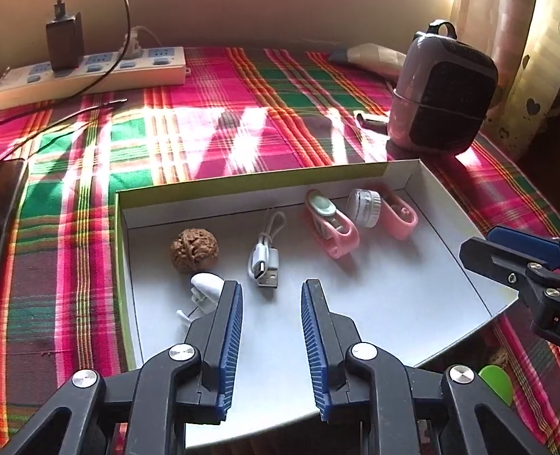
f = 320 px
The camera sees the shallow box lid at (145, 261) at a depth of 18.7 cm.
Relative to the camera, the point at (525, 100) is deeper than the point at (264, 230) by 45.0 cm.
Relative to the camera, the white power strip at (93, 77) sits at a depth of 29.4 cm.
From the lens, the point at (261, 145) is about 28.8 cm away.
